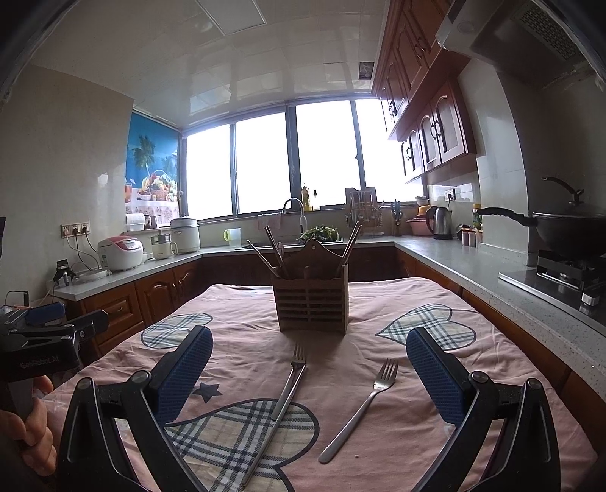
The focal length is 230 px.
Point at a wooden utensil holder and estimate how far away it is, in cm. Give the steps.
Location: (306, 303)
Edge pixels: (276, 310), (348, 299)
Span in pixels = sqrt((348 - 276)^2 + (310 - 299)^2) = 73 px
Physical span ≈ 14.9 cm
Depth = focal length * physical span / span in pixels = 230 * 14.9 / 73 = 46.9 cm
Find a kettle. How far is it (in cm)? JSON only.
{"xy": [440, 216], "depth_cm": 139.6}
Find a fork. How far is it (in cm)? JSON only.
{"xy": [383, 381], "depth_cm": 28.2}
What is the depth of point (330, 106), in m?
2.053
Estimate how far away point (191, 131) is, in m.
2.234
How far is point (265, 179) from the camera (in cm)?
228.3
